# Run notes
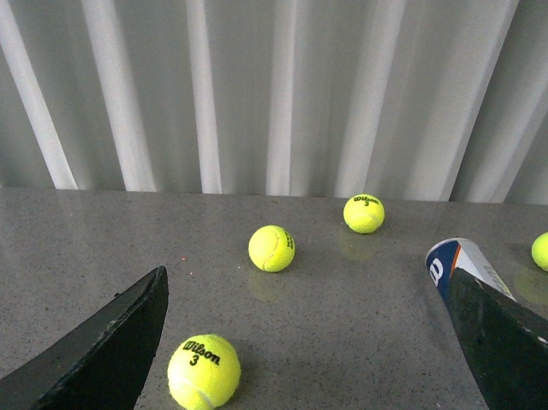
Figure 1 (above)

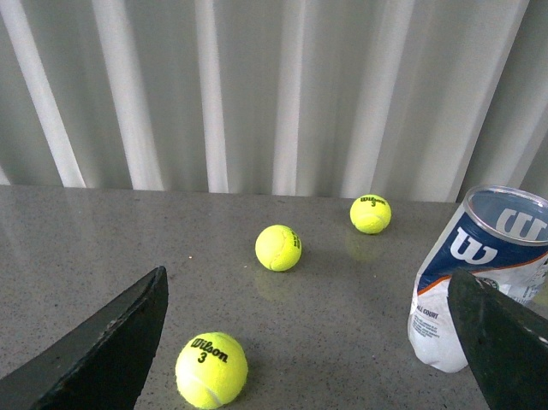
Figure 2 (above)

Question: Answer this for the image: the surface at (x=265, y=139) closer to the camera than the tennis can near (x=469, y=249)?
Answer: no

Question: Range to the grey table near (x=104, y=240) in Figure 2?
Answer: 55.0 cm

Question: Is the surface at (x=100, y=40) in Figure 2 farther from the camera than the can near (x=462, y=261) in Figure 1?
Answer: yes

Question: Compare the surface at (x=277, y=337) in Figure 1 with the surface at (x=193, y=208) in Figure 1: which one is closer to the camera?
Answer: the surface at (x=277, y=337) in Figure 1

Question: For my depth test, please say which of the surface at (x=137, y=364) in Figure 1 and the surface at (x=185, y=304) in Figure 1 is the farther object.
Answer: the surface at (x=185, y=304) in Figure 1

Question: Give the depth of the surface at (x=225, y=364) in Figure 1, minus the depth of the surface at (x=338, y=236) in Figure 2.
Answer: -28.3 cm

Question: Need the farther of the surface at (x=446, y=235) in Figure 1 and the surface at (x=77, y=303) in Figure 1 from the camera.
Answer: the surface at (x=446, y=235) in Figure 1

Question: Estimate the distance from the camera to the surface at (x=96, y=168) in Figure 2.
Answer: 69.3 cm

